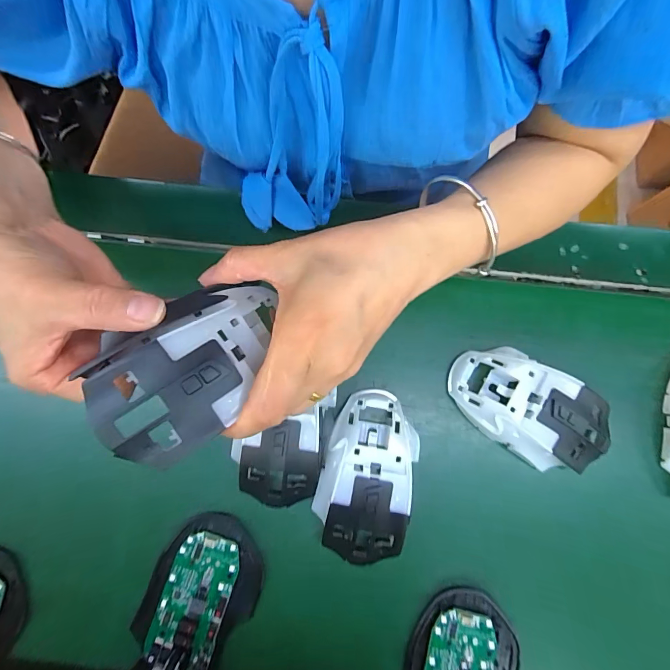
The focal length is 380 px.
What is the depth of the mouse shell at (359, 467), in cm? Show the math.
Edges: (391, 392), (349, 563)
Real size ≈ 12.3 cm
Apparent size = sqrt((391 - 349)^2 + (563 - 392)^2) = 176 px
Depth = focal length * real size / apparent size = 380 * 12.3 / 176 = 26.6 cm
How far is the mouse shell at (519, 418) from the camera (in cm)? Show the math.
Edges: (456, 357), (603, 455)
Real size ≈ 12.6 cm
Apparent size = sqrt((603 - 456)^2 + (455 - 357)^2) = 177 px
Depth = focal length * real size / apparent size = 380 * 12.6 / 177 = 27.1 cm
